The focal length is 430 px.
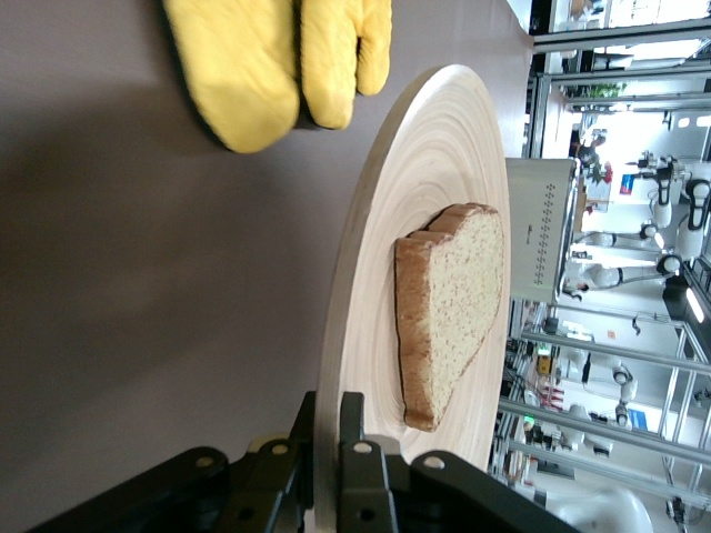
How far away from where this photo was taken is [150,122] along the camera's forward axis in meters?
0.209

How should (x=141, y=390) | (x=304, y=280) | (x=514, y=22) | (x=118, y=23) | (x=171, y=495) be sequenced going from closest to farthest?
1. (x=171, y=495)
2. (x=118, y=23)
3. (x=141, y=390)
4. (x=304, y=280)
5. (x=514, y=22)

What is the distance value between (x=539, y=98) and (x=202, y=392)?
74.85 inches

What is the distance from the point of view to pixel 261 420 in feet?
1.055

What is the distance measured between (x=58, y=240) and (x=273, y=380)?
0.188 metres

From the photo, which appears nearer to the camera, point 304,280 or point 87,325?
point 87,325

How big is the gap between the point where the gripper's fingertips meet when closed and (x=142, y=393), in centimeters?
12.1

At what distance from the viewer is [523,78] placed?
118.8cm

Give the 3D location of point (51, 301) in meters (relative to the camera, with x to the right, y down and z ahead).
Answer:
(-0.129, 0.013, 0.179)

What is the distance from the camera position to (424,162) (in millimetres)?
222

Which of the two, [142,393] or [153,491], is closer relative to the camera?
[153,491]

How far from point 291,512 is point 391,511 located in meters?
0.027

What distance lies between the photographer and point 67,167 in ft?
0.584

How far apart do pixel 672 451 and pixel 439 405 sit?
1618 mm

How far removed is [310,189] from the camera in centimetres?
34.0

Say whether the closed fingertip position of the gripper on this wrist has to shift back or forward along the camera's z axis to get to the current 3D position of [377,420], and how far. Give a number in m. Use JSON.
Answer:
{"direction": "forward", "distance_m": 0.048}

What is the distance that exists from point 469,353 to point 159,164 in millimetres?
211

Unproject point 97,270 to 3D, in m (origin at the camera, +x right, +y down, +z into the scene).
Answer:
(-0.120, 0.000, 0.195)

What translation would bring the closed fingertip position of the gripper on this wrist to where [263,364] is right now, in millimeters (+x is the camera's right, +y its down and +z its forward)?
(-60, 6, 152)

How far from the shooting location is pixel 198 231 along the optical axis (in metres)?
0.245

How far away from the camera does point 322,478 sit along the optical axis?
126mm

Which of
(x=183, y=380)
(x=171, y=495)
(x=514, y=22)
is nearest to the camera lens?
(x=171, y=495)

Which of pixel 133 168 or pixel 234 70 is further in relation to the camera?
pixel 234 70

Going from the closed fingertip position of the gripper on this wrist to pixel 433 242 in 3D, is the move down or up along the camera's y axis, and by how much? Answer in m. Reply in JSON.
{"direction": "up", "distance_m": 0.076}

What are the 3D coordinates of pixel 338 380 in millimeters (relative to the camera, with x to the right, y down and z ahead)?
(-6, 32, 128)

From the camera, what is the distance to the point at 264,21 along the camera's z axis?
0.800 ft

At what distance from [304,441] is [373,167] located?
0.092 meters
